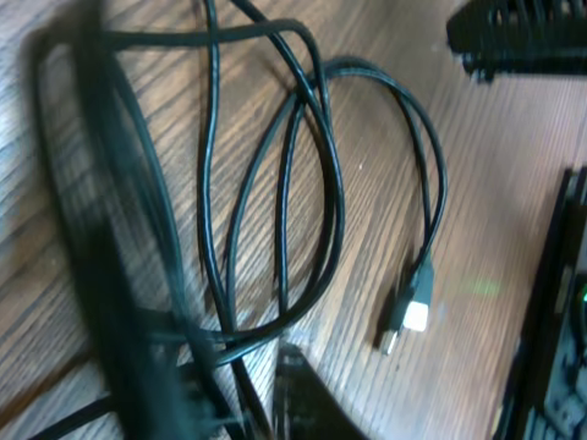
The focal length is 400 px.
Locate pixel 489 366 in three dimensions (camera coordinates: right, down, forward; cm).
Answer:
(14.8, 11.1, 31.5)

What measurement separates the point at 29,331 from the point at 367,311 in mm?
169

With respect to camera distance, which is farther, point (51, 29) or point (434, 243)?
point (434, 243)

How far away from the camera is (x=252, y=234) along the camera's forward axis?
0.183 metres

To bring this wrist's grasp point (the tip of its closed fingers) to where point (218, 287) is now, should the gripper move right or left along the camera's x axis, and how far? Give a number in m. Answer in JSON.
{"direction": "left", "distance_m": 0.022}

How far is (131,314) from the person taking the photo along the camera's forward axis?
145 millimetres

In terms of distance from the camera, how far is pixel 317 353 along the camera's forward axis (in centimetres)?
20.5

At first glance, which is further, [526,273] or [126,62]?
[526,273]

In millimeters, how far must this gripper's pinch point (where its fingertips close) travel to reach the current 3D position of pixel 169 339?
72

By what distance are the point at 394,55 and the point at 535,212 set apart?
0.728 ft

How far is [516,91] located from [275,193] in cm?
29.3

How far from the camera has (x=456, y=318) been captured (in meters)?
0.289

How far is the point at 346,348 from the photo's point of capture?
0.218m

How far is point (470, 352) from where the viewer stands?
298 mm

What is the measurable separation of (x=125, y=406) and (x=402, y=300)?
167 mm

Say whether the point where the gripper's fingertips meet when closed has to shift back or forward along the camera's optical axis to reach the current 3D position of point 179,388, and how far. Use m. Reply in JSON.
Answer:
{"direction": "back", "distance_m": 0.027}

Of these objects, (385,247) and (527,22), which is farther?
(385,247)

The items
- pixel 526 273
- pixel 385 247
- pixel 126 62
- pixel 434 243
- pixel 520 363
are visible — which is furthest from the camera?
pixel 526 273

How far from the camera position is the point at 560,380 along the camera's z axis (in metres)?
0.320

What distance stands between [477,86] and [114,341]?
0.320 m

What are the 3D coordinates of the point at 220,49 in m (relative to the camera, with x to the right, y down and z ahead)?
(-0.033, -0.077, 0.177)

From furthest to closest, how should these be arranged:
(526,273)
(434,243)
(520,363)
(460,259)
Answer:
(526,273) > (520,363) > (460,259) > (434,243)

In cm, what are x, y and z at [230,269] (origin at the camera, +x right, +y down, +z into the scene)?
(-2.8, 2.2, 17.2)

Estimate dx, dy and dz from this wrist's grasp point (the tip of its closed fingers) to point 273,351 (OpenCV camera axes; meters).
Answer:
(0.000, 0.028, 0.093)

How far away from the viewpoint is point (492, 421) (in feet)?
1.024

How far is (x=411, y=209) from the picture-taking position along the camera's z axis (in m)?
0.263

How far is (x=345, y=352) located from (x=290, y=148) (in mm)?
113
